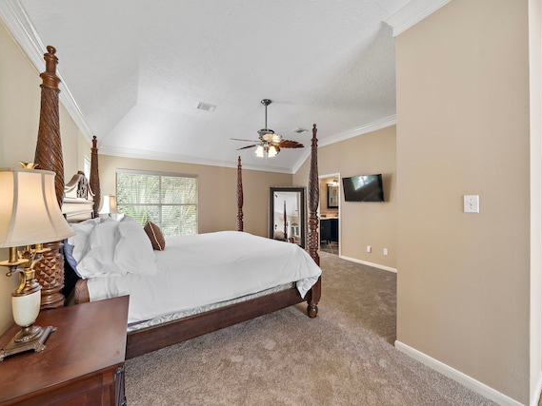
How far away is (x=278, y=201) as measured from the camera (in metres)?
6.46

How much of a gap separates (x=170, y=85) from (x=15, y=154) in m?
2.21

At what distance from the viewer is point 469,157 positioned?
157 cm

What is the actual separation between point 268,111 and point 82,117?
2.67 meters

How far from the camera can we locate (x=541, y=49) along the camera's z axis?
1.53 metres

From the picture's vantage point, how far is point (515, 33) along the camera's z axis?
1377 millimetres

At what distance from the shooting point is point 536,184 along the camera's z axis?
1409 millimetres

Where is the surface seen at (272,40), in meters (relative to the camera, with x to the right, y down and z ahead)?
(0.03, -1.62, 2.33)

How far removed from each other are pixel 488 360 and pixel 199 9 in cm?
337

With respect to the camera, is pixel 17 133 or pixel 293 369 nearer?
pixel 17 133

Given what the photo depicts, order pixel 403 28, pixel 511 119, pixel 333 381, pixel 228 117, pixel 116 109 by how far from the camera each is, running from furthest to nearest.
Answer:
pixel 228 117
pixel 116 109
pixel 403 28
pixel 333 381
pixel 511 119

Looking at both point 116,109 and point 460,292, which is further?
point 116,109

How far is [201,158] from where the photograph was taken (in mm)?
5679

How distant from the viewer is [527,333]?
1336 millimetres

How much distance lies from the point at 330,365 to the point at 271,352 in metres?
0.50

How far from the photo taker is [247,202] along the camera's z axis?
6.34m

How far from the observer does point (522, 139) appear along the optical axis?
1.35m

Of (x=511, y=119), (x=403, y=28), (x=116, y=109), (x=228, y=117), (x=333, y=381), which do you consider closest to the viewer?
(x=511, y=119)

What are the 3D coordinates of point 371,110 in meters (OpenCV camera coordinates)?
(1.76, -1.62, 4.03)

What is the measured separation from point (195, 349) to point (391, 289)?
275cm

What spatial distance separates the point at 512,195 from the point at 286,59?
2.43 m

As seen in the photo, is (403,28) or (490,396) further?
(403,28)

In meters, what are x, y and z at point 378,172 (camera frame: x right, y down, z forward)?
(2.10, -0.59, 4.47)
